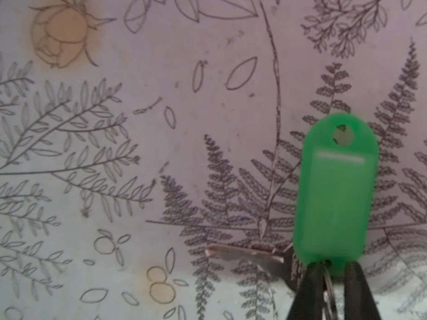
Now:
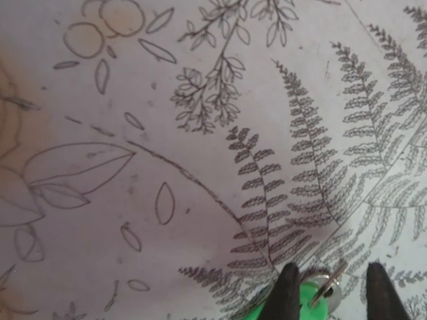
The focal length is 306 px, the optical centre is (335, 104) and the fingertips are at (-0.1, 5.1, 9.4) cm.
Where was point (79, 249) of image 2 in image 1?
[161, 48]
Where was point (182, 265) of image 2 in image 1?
[210, 134]
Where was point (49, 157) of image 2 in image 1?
out of view
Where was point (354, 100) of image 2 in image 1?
out of view
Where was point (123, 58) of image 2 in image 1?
out of view
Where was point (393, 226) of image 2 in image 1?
[389, 279]
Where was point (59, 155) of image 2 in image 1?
out of view
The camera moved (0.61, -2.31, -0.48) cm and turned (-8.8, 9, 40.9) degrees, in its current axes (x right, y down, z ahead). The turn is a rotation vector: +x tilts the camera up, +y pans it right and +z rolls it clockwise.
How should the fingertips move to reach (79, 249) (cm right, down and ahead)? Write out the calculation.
Same point in image 1: (161, 48)
Lens distortion: small, but non-square pixels can throw off triangulation
Estimated depth ≈ 8.7 cm
Right of the camera ≈ -7.3 cm
Down from the camera ≈ 3.8 cm
Offset = (right, down, depth) - fingertips = (-7.3, 3.8, 8.7) - (-0.1, 5.1, 9.4) = (-7.2, -1.3, -0.7) cm
Between the fingers? no
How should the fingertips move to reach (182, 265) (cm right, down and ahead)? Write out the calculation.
Same point in image 1: (210, 134)
Lens distortion: small, but non-square pixels can throw off triangulation
Estimated depth ≈ 9.6 cm
Right of the camera ≈ -4.8 cm
Down from the camera ≈ 4.7 cm
Offset = (right, down, depth) - fingertips = (-4.8, 4.7, 9.6) - (-0.1, 5.1, 9.4) = (-4.7, -0.4, 0.2) cm
Between the fingers? maybe
